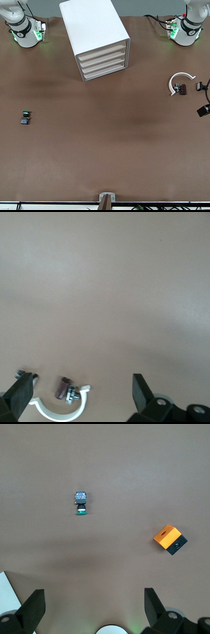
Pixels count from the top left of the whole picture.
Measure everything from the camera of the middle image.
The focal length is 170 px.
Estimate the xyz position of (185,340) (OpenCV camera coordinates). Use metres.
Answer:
(0.225, 0.066, 0.487)

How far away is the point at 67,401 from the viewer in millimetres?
509

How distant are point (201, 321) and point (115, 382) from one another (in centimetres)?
29.8

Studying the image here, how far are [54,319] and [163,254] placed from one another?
1.141 ft

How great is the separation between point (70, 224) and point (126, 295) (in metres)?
0.242

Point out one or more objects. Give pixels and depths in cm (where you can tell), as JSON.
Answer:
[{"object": "red button", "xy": [61, 387], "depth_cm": 49.7}, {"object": "white half-ring", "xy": [60, 418]}]

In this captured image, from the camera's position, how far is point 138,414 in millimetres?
89

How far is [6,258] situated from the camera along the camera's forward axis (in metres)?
0.467

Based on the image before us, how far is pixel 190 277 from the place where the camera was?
46.1 cm

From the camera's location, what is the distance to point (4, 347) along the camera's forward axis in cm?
50.9

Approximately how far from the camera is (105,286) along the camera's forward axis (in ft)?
1.547

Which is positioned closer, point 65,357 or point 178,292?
point 178,292

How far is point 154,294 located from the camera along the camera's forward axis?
47.1cm

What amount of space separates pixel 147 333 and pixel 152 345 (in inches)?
1.45

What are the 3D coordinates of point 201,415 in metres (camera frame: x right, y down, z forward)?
(0.052, 0.054, 0.095)

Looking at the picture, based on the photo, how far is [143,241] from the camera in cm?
45.1

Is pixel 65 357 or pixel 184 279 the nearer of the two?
pixel 184 279

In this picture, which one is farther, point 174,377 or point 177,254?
point 174,377
